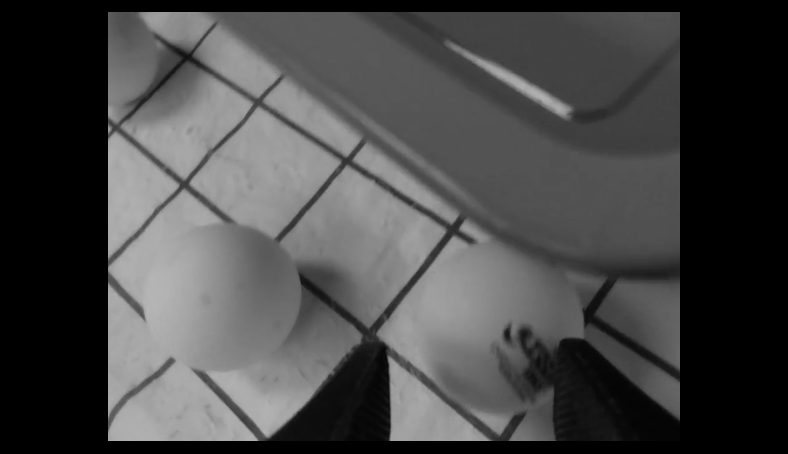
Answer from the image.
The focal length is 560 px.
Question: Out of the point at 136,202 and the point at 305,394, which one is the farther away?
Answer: The point at 136,202

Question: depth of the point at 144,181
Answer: 222 mm

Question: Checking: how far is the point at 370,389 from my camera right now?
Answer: 98 mm

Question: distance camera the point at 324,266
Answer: 182 mm

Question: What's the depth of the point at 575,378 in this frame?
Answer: 97 mm

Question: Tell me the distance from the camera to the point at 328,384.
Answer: 97 mm

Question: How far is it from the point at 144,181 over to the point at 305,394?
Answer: 109 mm

